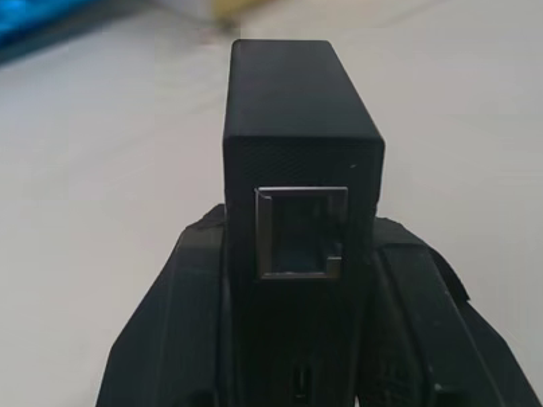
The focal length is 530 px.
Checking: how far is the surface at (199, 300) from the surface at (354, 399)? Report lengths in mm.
30 mm
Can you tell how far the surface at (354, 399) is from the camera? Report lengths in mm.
81 mm
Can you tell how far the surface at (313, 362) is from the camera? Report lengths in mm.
77 mm
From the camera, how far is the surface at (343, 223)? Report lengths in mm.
69 mm
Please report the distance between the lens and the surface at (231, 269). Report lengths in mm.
71 mm
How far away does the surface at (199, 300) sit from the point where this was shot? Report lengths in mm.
68 mm
